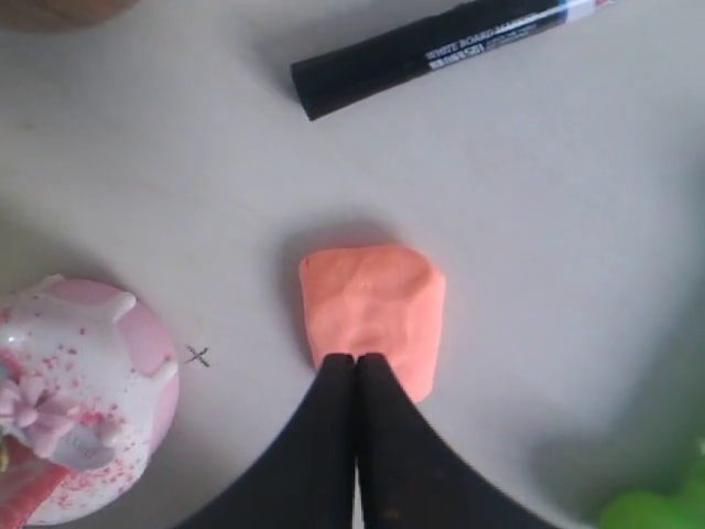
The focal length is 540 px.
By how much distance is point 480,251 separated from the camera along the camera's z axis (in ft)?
0.571

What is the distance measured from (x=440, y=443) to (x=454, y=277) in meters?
0.100

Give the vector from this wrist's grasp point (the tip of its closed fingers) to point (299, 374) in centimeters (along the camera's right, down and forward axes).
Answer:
(-1.9, 1.1, 6.4)

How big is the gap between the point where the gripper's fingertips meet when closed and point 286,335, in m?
0.066

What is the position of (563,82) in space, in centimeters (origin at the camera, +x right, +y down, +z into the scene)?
(6.4, -4.8, 16.4)

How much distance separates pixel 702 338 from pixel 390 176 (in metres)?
0.114

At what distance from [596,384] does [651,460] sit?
0.113 ft

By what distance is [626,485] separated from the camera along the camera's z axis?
188 mm

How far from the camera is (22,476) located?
0.139m

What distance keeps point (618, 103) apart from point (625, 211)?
0.033 meters

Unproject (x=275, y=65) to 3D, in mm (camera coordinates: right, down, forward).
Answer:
(-23, -54, 165)

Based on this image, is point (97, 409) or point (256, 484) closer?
point (256, 484)

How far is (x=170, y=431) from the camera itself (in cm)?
19.1

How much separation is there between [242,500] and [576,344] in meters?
0.142

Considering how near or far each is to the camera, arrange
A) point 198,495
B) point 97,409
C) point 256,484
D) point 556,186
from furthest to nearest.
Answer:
point 198,495 > point 556,186 > point 97,409 > point 256,484

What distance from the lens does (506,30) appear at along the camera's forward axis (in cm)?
14.9

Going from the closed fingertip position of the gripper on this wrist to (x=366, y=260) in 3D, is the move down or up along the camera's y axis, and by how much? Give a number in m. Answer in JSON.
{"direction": "up", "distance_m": 0.029}

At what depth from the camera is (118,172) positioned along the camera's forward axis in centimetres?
17.3

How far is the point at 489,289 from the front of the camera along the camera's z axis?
0.176 m

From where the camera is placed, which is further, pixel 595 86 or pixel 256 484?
pixel 595 86

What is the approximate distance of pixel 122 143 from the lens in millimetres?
171

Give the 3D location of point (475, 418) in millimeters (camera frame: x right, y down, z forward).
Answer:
(42, 59, 185)

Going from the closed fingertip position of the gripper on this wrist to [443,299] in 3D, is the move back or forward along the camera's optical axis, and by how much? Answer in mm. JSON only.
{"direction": "forward", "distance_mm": 57}

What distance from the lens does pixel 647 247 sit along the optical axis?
0.172m

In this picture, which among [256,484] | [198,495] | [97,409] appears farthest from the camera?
[198,495]

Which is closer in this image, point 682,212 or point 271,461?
point 271,461

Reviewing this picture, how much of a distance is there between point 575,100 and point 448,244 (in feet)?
0.187
